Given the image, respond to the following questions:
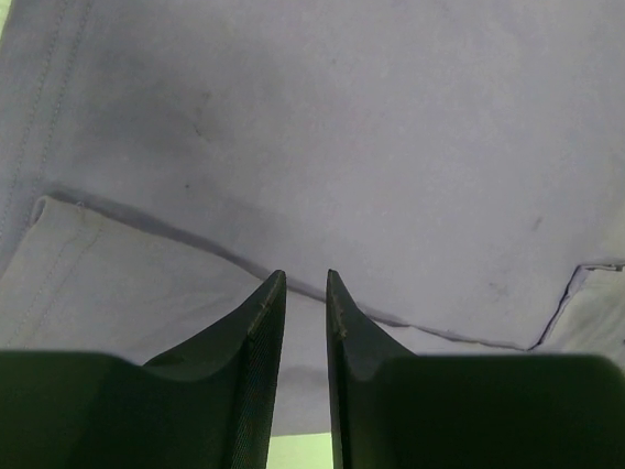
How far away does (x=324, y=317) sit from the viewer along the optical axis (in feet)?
0.80

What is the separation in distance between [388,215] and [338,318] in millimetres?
146

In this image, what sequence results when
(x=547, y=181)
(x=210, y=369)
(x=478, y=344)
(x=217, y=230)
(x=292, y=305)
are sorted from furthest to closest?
(x=478, y=344) > (x=547, y=181) > (x=292, y=305) > (x=217, y=230) > (x=210, y=369)

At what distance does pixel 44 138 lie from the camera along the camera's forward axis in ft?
0.49

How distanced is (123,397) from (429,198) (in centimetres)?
23.0

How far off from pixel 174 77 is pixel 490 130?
18.3 centimetres

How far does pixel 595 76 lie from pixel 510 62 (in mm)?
91

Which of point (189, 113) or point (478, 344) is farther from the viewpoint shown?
point (478, 344)

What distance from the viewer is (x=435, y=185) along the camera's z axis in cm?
24.9

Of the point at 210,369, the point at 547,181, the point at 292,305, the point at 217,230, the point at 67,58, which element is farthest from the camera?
the point at 547,181

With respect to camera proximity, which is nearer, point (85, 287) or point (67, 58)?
point (67, 58)

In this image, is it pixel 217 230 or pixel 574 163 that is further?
pixel 574 163

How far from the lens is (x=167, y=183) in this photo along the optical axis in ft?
0.57

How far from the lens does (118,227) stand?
6.67 inches

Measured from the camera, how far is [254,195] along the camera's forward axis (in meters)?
0.20

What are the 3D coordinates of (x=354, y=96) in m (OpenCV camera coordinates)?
(0.020, -0.065, 0.201)

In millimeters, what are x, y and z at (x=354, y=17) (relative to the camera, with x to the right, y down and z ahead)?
(19, -95, 186)

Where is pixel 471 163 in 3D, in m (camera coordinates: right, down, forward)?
(0.096, -0.043, 0.257)

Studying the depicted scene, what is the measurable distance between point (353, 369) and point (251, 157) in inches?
5.35

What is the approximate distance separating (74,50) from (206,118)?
49 mm

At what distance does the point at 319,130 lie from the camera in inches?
7.83

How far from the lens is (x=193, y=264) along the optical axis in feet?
0.63

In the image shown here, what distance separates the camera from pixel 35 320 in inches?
6.58
